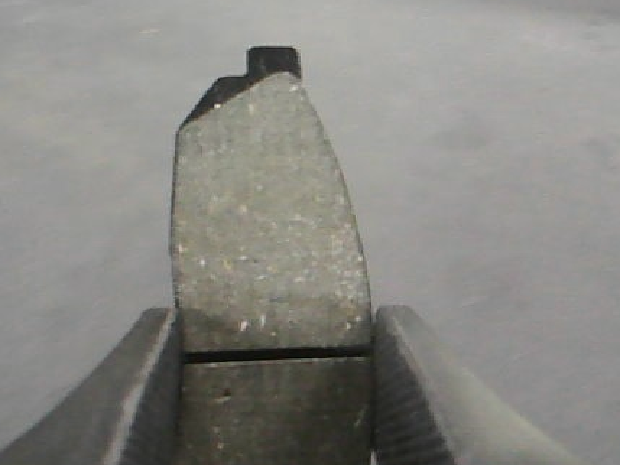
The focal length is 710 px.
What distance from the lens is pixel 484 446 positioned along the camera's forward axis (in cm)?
8.3

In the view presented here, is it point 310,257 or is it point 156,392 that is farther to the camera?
point 310,257

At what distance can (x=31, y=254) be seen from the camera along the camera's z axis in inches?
18.74

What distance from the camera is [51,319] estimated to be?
0.441m

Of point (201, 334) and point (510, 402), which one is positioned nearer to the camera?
point (201, 334)

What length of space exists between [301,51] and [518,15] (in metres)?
0.244

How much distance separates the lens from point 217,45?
673 millimetres

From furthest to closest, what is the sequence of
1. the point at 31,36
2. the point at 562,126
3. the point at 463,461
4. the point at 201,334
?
the point at 31,36
the point at 562,126
the point at 201,334
the point at 463,461

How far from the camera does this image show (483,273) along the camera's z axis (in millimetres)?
490

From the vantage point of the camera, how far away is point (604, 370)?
44.4 cm

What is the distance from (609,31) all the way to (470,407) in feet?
2.414

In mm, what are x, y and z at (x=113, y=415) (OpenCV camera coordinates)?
(-24, 23, 90)

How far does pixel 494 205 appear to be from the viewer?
539 mm

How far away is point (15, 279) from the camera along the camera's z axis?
1.512 ft

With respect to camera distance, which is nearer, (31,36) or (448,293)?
(448,293)

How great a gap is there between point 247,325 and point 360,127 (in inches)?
18.94

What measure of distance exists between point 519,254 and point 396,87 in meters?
0.209

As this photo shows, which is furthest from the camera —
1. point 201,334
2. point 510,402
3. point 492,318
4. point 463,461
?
point 492,318

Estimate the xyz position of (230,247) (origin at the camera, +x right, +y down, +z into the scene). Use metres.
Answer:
(-0.014, 0.003, 0.129)

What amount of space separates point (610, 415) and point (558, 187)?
193 mm

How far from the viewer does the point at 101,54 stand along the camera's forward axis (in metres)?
0.649

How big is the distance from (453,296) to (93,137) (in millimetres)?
305

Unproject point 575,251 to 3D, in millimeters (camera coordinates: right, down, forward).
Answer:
(184, 13, 511)
